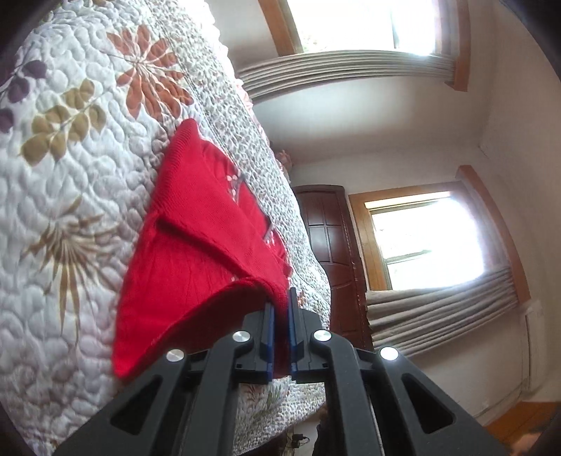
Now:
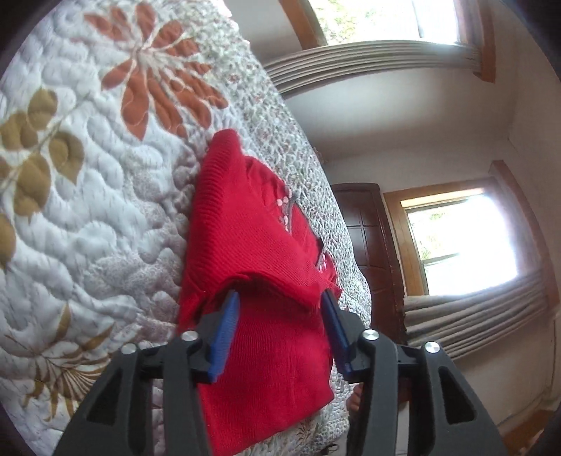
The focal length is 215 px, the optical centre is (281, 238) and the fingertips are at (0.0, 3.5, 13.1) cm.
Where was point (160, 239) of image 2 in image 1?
[139, 178]
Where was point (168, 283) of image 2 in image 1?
[140, 206]
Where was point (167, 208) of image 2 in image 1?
[145, 162]
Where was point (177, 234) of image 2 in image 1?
[149, 179]
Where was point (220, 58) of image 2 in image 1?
[192, 67]
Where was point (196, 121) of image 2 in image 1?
[170, 112]
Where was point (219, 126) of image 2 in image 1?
[185, 117]
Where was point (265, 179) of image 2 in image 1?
[217, 159]
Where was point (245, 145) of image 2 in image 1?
[205, 132]
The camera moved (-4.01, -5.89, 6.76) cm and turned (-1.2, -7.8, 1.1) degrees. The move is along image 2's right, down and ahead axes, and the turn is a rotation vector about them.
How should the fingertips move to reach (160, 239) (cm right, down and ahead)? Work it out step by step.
Same point in image 1: (139, 178)
Lens distortion: too large to triangulate
Estimated depth ≈ 11.3 cm
Right of the camera ≈ -7.2 cm
Down from the camera ≈ 0.1 cm
From the fingertips = (right, down, depth) − fingertips = (-7.2, 0.1, 11.3) − (0.0, 3.5, 13.1) = (-7.2, -3.4, -1.8) cm
Would the fingertips close on that exact spot? no
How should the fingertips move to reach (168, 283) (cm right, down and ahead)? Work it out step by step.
Same point in image 1: (140, 206)
Lens distortion: too large to triangulate
Estimated depth ≈ 11.3 cm
Right of the camera ≈ -6.7 cm
Down from the camera ≈ 2.7 cm
From the fingertips = (right, down, depth) − fingertips = (-6.7, 2.7, 11.3) − (0.0, 3.5, 13.1) = (-6.7, -0.8, -1.8) cm
Would the fingertips close on that exact spot? no
